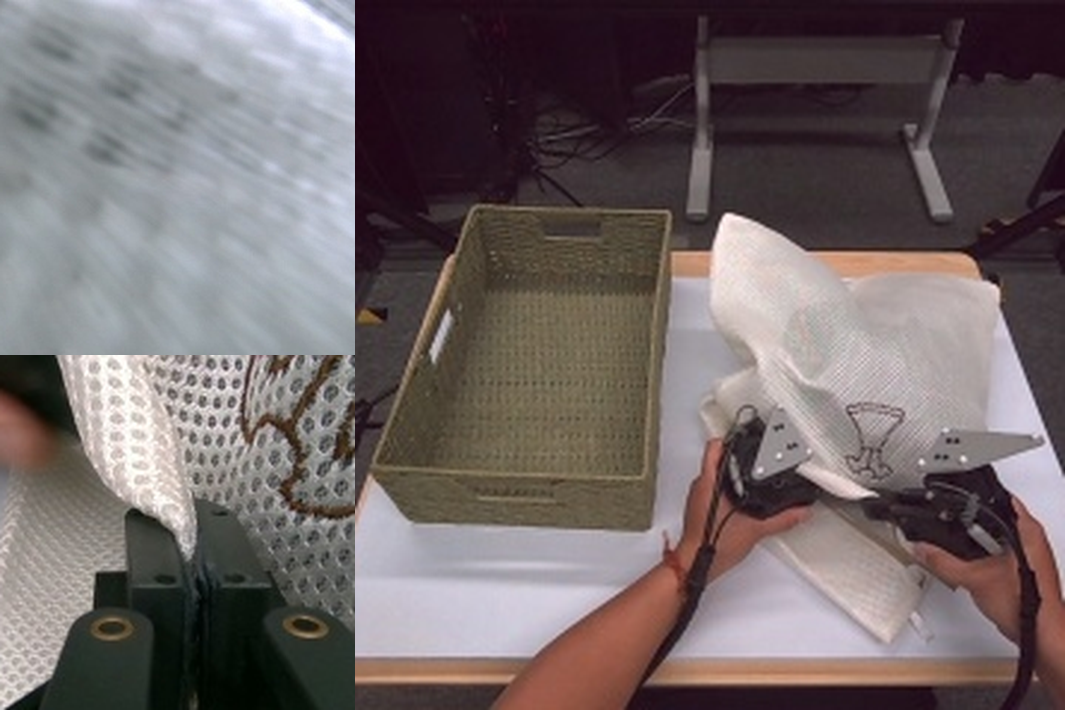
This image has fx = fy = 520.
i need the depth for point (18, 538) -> 17.8 centimetres
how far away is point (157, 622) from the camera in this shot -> 7.9 centimetres
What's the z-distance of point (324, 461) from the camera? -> 13.1 centimetres
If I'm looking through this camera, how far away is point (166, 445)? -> 9.8 centimetres
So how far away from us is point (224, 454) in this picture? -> 13.9 centimetres
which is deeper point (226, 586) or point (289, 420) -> point (289, 420)
